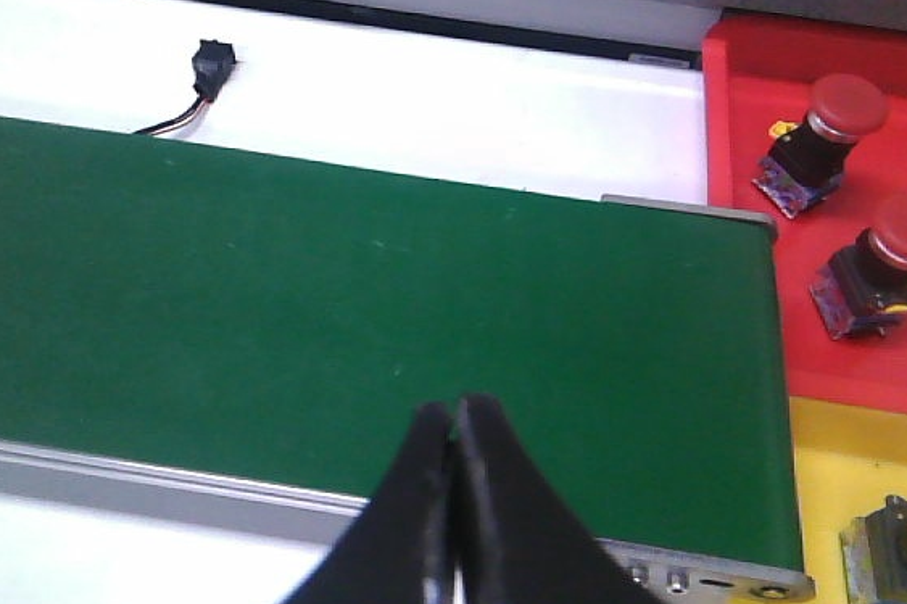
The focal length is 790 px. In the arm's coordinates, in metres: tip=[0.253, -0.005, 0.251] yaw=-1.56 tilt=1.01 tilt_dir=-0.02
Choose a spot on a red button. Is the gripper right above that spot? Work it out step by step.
Red button: at (849, 103)
Spot straight below the gripper: below the image
Error right in the image: about 0.198 m
Error up in the image: about 0.243 m
Image right, in the arm's axes = (cos(yaw), sin(yaw)) = (cos(-1.56), sin(-1.56)) = (0.011, -1.000)
Image up, in the arm's axes = (-sin(yaw), cos(yaw)) = (1.000, 0.011)
Move = error right * image right + error up * image up = 0.198 * (0.011, -1.000) + 0.243 * (1.000, 0.011) = (0.245, -0.195) m
Goal = tip + move = (0.253, -0.005) + (0.245, -0.195) = (0.498, -0.200) m
Distance to move = sqrt(0.245^2 + (-0.195)^2) = 0.313 m
Lined up (within 0.02 m)? 0.313 >= 0.02, so no
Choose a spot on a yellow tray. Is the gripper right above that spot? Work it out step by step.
Yellow tray: at (857, 456)
Spot straight below the gripper: below the image
Error right in the image: about 0.189 m
Error up in the image: about 0.097 m
Image right, in the arm's axes = (cos(yaw), sin(yaw)) = (cos(-1.56), sin(-1.56)) = (0.011, -1.000)
Image up, in the arm's axes = (-sin(yaw), cos(yaw)) = (1.000, 0.011)
Move = error right * image right + error up * image up = 0.189 * (0.011, -1.000) + 0.097 * (1.000, 0.011) = (0.099, -0.188) m
Goal = tip + move = (0.253, -0.005) + (0.099, -0.188) = (0.352, -0.193) m
Distance to move = sqrt(0.099^2 + (-0.188)^2) = 0.212 m
Lined up (within 0.02 m)? 0.212 >= 0.02, so no
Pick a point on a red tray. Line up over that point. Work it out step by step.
Red tray: at (764, 62)
Spot straight below the gripper: below the image
Error right in the image: about 0.201 m
Error up in the image: about 0.343 m
Image right, in the arm's axes = (cos(yaw), sin(yaw)) = (cos(-1.56), sin(-1.56)) = (0.011, -1.000)
Image up, in the arm's axes = (-sin(yaw), cos(yaw)) = (1.000, 0.011)
Move = error right * image right + error up * image up = 0.201 * (0.011, -1.000) + 0.343 * (1.000, 0.011) = (0.345, -0.197) m
Goal = tip + move = (0.253, -0.005) + (0.345, -0.197) = (0.598, -0.202) m
Distance to move = sqrt(0.345^2 + (-0.197)^2) = 0.397 m
Lined up already (within 0.02 m)? 0.397 >= 0.02, so no
